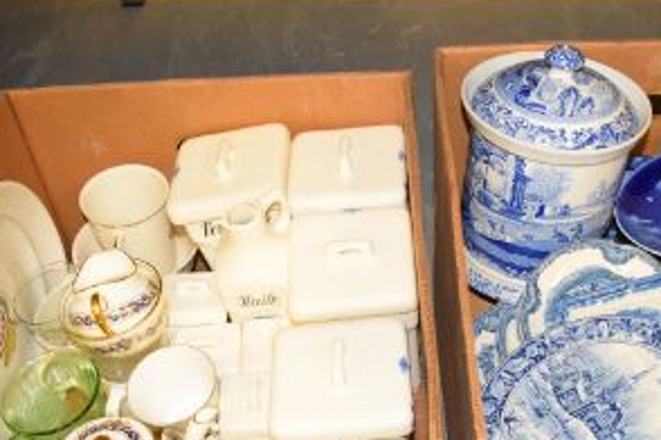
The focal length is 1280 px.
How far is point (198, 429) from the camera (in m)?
1.225
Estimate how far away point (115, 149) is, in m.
1.426
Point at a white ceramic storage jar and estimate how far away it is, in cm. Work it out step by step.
Pixel: (340, 389)
Opposite edges: (270, 434), (405, 349)
Size in the image = √((405 - 270)² + (434 - 349)²) = 160 px
Physical size ≈ 14.4 cm
Depth = focal length × physical size / size in the image = 1280 × 14.4 / 160 = 115.2 cm
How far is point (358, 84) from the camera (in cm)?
139.2
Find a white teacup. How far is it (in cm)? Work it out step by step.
Pixel: (131, 214)
Opposite edges: (102, 171), (174, 270)
Size in the image = √((174 - 102)² + (270 - 171)²) = 122 px
Physical size ≈ 13.3 cm
Depth = focal length × physical size / size in the image = 1280 × 13.3 / 122 = 139.5 cm
